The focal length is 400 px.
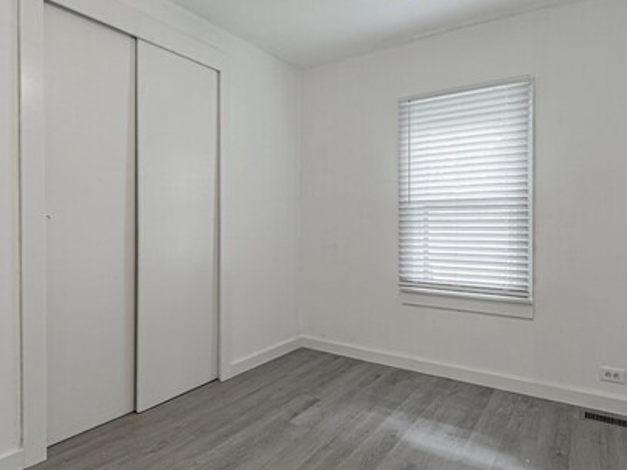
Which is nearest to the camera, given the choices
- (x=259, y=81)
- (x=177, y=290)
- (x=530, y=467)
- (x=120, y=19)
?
(x=530, y=467)

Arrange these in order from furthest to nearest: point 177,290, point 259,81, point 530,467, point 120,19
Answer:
point 259,81 → point 177,290 → point 120,19 → point 530,467

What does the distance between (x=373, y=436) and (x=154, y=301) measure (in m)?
1.62

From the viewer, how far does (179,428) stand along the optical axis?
248cm

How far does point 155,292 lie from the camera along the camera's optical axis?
2.75 meters

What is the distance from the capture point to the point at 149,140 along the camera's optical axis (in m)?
2.67

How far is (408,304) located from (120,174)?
2351 mm

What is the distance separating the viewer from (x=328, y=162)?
3755mm

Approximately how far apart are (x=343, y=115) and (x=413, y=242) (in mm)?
1332

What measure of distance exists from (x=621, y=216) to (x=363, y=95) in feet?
7.09

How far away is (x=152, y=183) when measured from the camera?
2703 mm

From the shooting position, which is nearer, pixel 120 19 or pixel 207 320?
pixel 120 19

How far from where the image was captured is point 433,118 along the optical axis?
314cm

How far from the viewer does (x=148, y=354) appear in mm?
2718

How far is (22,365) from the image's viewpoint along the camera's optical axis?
6.88ft

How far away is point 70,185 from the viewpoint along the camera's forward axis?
2.31 m

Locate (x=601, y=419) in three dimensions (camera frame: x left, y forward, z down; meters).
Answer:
(-1.77, 2.42, 1.13)

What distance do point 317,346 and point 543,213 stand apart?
2.29 metres

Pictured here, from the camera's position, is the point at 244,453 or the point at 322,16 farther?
the point at 322,16

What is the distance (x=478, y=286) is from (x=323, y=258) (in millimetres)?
1435

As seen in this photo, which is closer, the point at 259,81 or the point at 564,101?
the point at 564,101

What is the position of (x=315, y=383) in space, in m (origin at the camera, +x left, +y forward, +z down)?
(-0.03, 3.09, 1.12)

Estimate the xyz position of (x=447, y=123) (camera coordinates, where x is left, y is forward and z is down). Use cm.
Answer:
(-106, 308, -88)
